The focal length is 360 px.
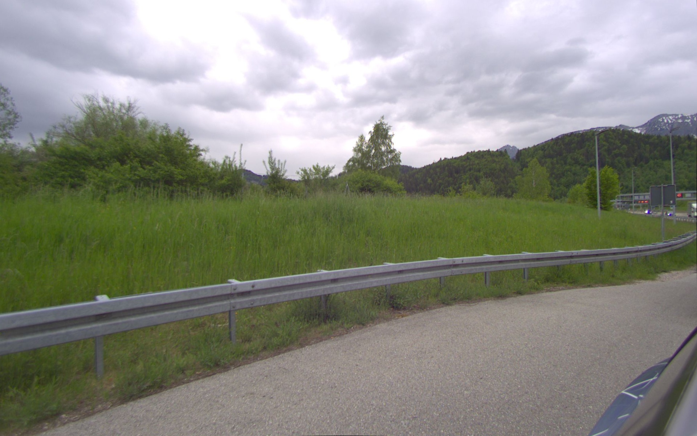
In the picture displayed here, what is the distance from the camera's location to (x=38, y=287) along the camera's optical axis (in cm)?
455

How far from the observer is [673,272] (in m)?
10.3

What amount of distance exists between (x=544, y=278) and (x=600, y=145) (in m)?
20.9

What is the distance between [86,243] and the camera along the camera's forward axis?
6.26 meters

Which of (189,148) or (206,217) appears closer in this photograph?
(206,217)

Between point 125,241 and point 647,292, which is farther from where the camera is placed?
point 647,292

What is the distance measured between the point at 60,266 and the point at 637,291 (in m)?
10.0

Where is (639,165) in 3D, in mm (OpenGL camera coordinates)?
(64182, 10137, -78156)

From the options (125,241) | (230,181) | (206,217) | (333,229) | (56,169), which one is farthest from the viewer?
(230,181)

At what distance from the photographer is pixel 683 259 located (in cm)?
1232

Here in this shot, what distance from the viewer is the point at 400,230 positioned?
10.4 m

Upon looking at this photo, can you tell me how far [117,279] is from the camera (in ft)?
17.9

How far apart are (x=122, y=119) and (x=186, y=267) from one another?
10.2 metres

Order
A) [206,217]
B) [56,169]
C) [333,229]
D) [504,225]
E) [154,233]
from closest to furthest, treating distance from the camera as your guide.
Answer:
1. [154,233]
2. [206,217]
3. [333,229]
4. [56,169]
5. [504,225]

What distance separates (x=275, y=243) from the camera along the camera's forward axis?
820 cm

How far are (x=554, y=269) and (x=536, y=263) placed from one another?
4.53 feet

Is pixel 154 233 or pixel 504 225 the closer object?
pixel 154 233

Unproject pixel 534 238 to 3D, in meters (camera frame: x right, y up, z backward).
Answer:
(6.49, -0.81, -12.27)

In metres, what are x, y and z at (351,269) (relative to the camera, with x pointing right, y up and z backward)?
(0.17, -1.14, -7.74)

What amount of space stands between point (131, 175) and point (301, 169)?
7.79 metres

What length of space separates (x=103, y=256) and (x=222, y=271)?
1.95m

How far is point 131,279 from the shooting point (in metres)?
5.66

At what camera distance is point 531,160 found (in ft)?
198
